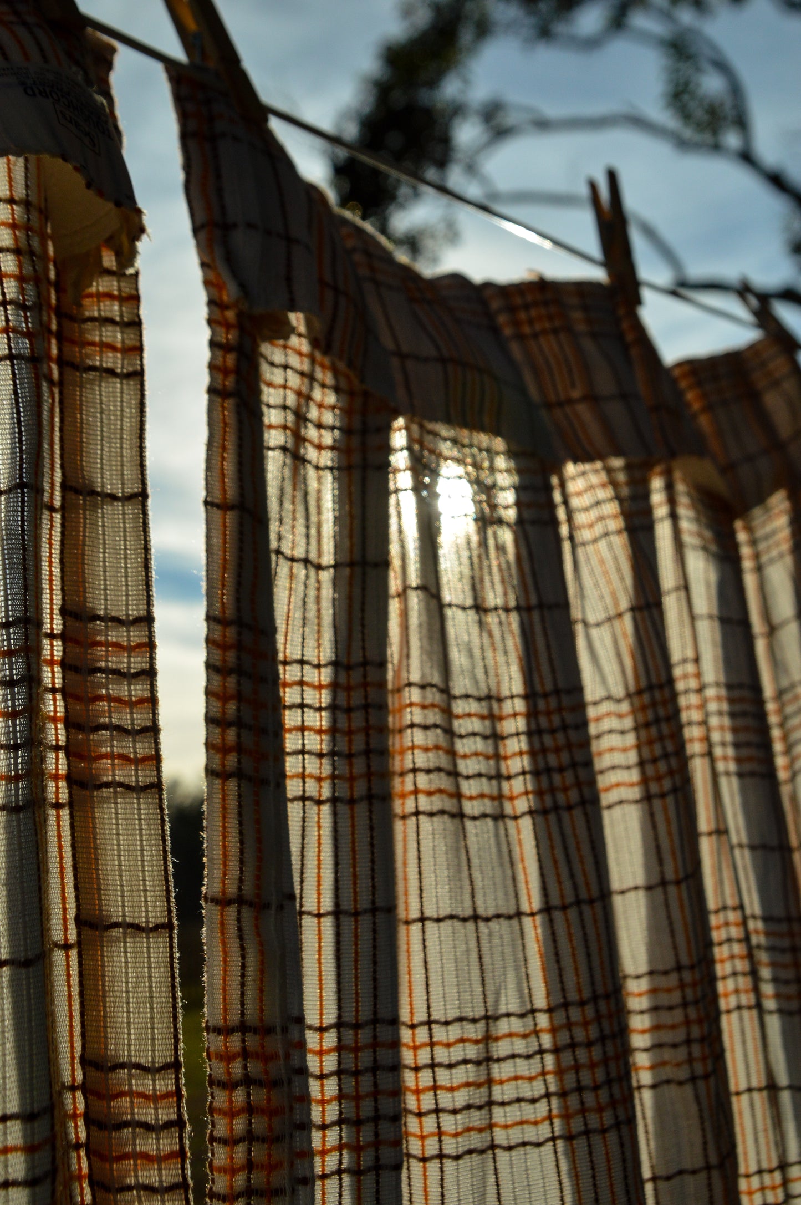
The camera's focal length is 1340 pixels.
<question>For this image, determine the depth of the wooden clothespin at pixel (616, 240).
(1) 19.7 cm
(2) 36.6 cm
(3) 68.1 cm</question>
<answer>3</answer>
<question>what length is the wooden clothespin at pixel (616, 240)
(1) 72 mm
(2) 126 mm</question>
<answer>1</answer>
